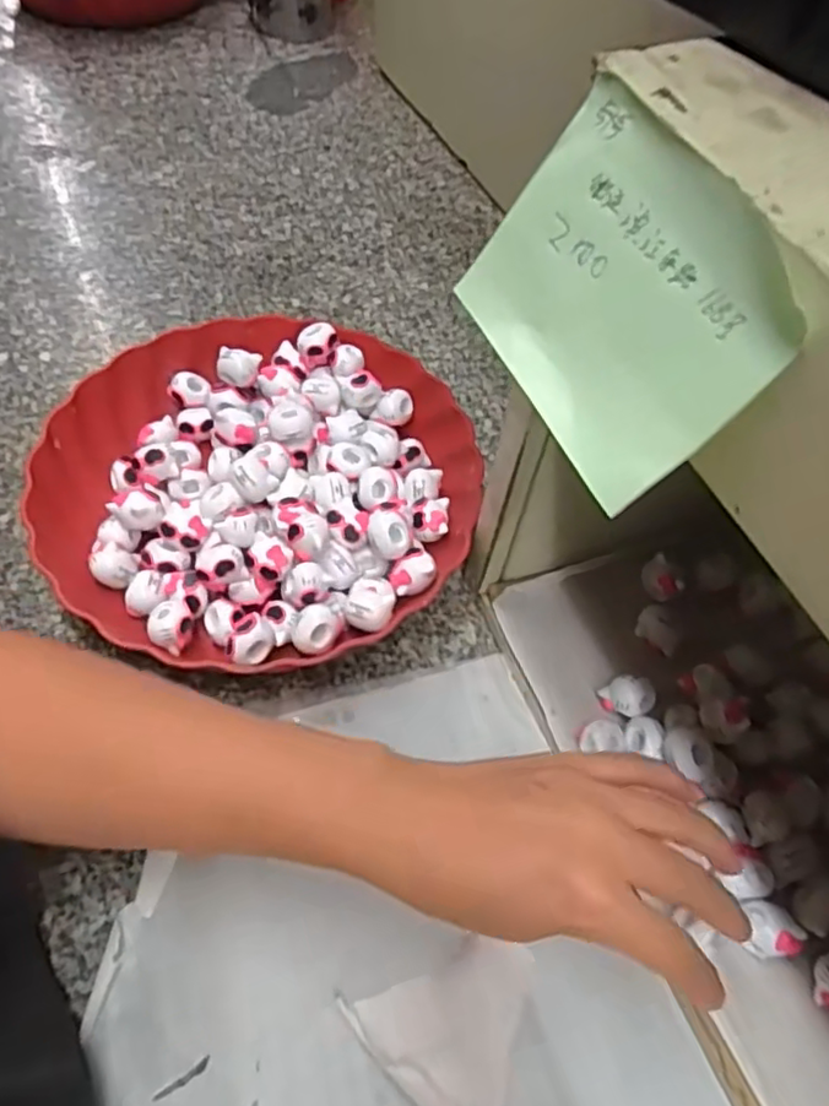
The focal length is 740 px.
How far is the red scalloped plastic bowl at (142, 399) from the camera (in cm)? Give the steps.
Endpoints: (22, 494), (482, 494)
Physical span ~ 26.4 cm
Apparent span = 482 - 22 = 460 px
Depth = focal length * physical span / apparent span = 740 * 26.4 / 460 = 42.5 cm
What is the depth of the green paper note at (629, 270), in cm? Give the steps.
Endpoints: (540, 164), (746, 406)
Physical span ~ 8.5 cm
Apparent span = sqrt((746 - 540)**2 + (406 - 164)**2) = 318 px
Depth = focal length * physical span / apparent span = 740 * 8.5 / 318 = 19.8 cm
